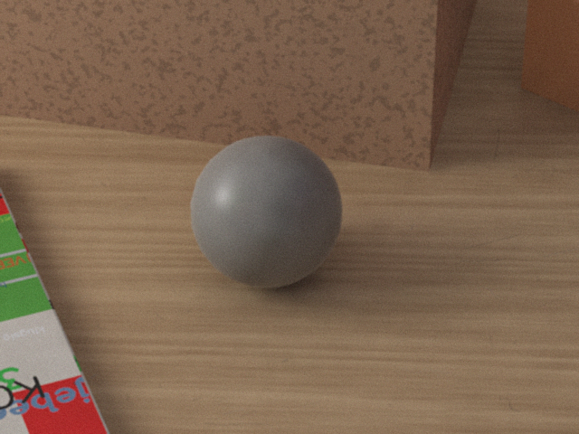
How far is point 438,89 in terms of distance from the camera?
32.40 inches

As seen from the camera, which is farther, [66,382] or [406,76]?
[406,76]

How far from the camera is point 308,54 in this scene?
809mm

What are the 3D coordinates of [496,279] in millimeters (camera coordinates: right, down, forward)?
(78, 24, 780)

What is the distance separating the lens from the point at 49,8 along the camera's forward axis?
2.699ft

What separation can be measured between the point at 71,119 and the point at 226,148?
118 mm

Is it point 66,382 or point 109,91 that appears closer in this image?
point 66,382

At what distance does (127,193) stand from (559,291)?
17.7 centimetres

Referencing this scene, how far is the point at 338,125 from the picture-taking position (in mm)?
827

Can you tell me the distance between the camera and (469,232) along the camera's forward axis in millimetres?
802

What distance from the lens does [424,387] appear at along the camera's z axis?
735 millimetres

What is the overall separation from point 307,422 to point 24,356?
104mm

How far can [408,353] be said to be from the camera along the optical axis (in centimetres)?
74.8

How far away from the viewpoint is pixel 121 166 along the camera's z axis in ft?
2.74

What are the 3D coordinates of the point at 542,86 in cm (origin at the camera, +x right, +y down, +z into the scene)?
(10.7, -5.5, 86.7)

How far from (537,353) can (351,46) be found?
14.4 centimetres

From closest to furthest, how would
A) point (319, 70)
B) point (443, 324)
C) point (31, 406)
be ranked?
point (31, 406)
point (443, 324)
point (319, 70)
